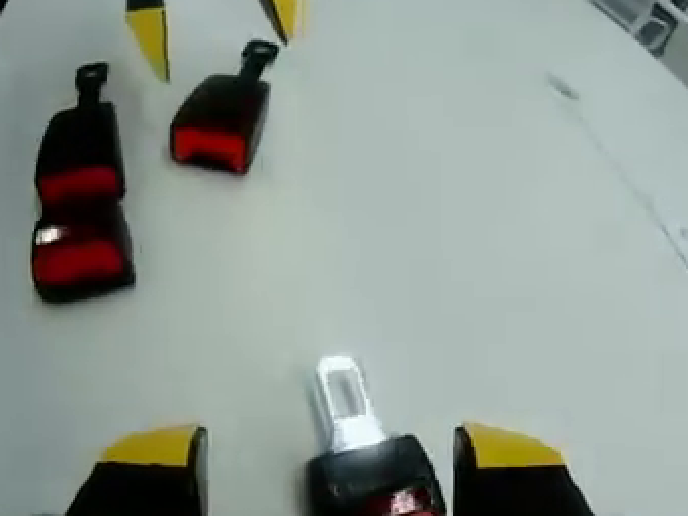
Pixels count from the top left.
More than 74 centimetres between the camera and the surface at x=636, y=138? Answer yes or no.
No

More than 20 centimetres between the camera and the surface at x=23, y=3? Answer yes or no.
Yes

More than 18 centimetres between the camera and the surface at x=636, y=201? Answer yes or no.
Yes

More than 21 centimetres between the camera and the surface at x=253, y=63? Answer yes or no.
Yes

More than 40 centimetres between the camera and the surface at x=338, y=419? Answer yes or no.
No

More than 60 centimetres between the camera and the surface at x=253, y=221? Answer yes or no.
No

